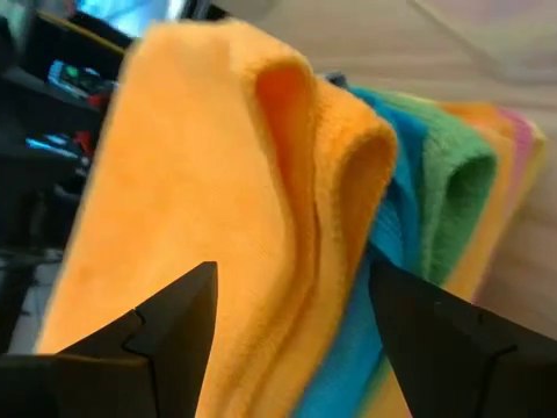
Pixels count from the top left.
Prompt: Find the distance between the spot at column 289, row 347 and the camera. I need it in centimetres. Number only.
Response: 12.1

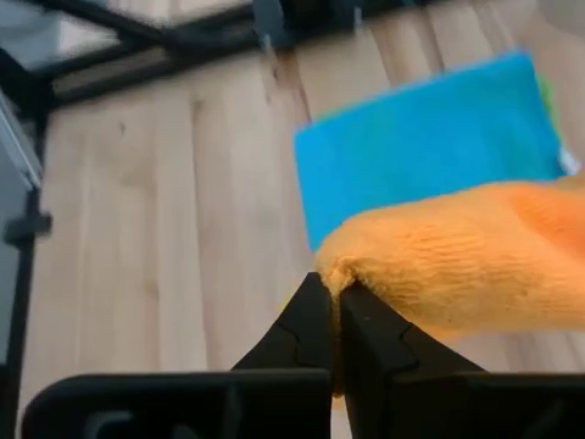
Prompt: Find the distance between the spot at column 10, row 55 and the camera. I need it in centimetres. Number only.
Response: 45.6

